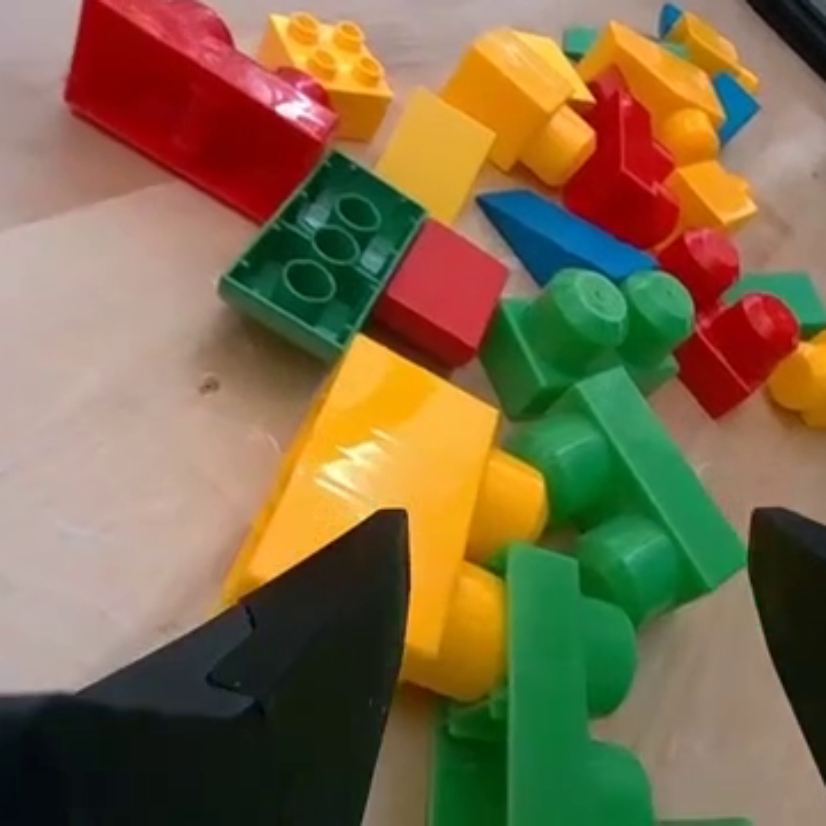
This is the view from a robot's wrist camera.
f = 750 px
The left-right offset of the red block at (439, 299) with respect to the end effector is 2.8 centimetres left.
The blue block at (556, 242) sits 17.0 centimetres from the gripper's fingertips.
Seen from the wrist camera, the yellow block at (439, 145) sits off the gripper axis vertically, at 5.7 centimetres up.
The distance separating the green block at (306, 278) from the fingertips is 11.1 centimetres.
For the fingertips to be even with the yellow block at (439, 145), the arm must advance 16.0 centimetres.
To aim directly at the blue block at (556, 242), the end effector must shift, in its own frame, up.
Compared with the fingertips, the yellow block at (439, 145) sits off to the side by 3.2 centimetres left.
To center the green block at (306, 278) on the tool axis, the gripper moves 6.0 centimetres left and 2.6 centimetres up.
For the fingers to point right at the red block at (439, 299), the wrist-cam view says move up.
